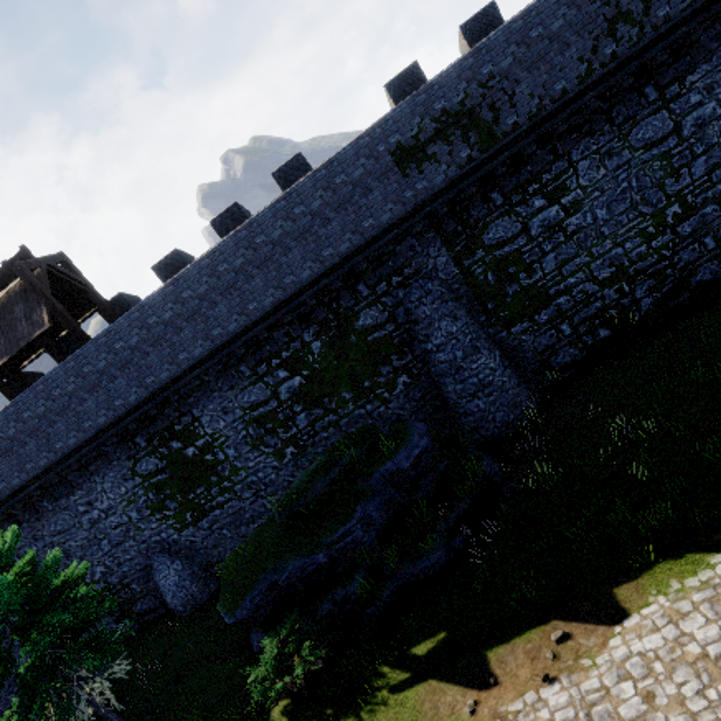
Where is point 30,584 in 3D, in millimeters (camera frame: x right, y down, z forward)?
(-8869, 6029, 13413)

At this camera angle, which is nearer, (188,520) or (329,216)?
(329,216)

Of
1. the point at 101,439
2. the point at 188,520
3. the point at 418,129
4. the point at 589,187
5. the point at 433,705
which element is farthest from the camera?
the point at 188,520

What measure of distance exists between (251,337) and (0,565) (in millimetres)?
9552

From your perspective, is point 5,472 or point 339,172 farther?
point 5,472

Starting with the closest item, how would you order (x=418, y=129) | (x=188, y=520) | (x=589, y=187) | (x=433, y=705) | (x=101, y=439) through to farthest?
1. (x=433, y=705)
2. (x=418, y=129)
3. (x=589, y=187)
4. (x=101, y=439)
5. (x=188, y=520)

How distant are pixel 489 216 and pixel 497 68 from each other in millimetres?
3912

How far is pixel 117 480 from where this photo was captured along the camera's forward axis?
19.9 metres

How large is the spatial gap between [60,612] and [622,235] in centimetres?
1952

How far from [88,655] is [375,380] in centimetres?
1182

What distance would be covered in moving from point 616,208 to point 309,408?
11.9m

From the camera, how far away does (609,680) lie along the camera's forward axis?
29.0 feet

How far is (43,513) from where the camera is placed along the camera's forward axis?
20.3 metres

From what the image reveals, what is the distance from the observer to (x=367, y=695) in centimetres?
1158

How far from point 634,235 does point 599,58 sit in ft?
16.9

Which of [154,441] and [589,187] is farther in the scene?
[154,441]

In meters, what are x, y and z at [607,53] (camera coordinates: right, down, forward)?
(6.74, -8.29, 15.61)

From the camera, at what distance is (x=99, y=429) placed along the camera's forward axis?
18.6 meters

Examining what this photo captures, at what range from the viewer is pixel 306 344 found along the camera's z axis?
1839 cm

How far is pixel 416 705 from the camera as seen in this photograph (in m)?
10.7

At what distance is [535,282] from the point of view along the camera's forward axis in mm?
17918

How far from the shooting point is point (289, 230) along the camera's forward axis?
1678 centimetres

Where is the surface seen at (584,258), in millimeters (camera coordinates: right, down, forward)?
(7237, -3219, 17716)
